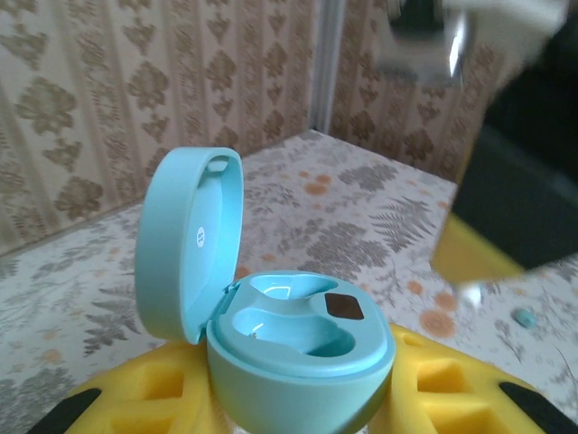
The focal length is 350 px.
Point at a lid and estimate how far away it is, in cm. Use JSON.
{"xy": [205, 223], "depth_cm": 9.1}
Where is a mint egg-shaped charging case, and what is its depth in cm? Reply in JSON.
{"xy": [285, 380], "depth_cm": 5.6}
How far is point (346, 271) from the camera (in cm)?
46.0
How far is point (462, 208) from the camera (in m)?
0.134
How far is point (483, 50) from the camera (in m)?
0.606
